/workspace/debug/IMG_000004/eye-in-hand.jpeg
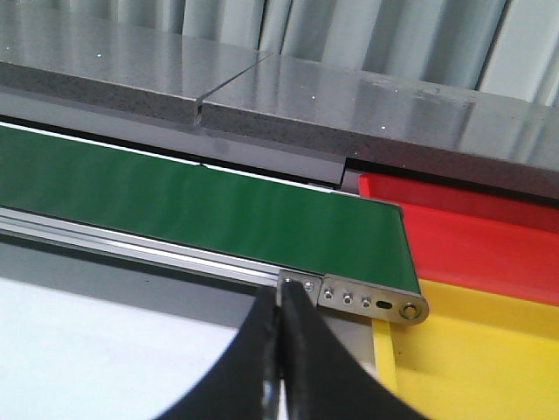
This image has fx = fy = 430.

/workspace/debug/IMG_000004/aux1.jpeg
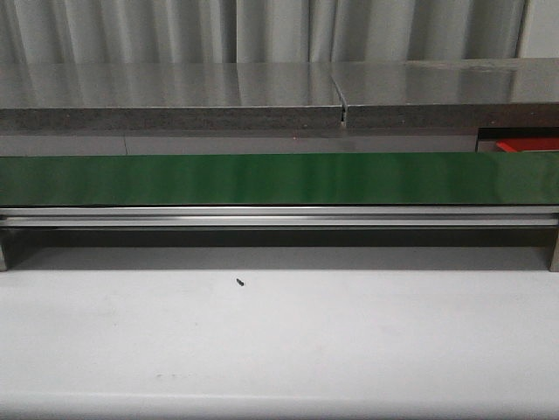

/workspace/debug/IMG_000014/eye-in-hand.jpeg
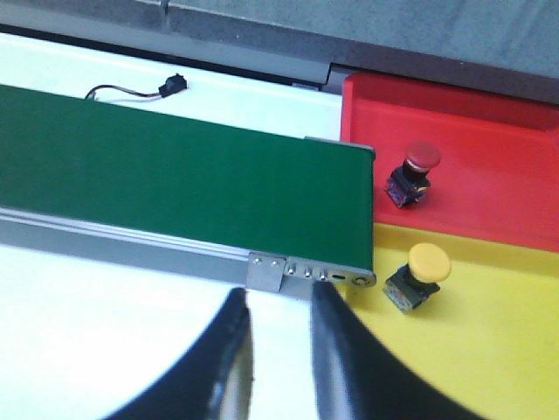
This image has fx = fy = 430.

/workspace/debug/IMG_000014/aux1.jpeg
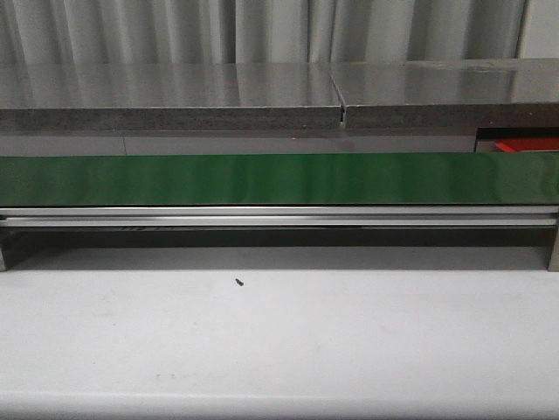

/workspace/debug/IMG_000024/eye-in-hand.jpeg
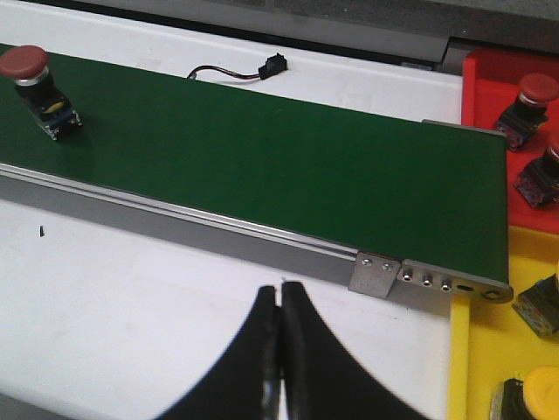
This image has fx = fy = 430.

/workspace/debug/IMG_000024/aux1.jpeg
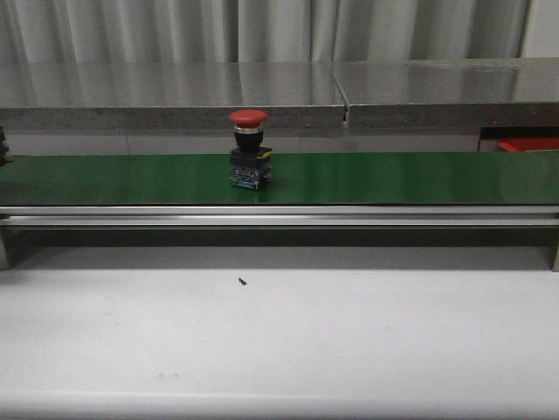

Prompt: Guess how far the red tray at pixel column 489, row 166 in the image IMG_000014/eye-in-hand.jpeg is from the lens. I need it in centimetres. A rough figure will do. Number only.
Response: 56

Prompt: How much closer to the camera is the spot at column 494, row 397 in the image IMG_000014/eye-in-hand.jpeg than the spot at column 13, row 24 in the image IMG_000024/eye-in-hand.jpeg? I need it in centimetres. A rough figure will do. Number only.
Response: 24

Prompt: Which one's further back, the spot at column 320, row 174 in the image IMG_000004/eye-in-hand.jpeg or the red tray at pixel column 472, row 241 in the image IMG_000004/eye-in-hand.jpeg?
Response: spot at column 320, row 174 in the image IMG_000004/eye-in-hand.jpeg

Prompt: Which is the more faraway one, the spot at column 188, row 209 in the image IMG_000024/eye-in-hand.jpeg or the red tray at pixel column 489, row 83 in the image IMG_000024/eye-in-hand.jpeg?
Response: red tray at pixel column 489, row 83 in the image IMG_000024/eye-in-hand.jpeg

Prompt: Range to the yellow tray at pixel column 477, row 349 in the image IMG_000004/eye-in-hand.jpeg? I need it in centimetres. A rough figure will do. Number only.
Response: 38

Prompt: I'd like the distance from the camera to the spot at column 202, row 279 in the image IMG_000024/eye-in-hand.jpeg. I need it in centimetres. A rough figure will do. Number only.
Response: 40

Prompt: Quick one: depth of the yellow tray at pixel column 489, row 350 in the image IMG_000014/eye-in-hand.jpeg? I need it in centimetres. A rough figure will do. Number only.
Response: 41

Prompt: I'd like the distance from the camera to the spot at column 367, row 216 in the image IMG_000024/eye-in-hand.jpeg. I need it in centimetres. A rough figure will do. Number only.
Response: 35

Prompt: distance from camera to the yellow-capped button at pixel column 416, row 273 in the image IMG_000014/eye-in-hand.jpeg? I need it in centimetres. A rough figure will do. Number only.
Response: 37

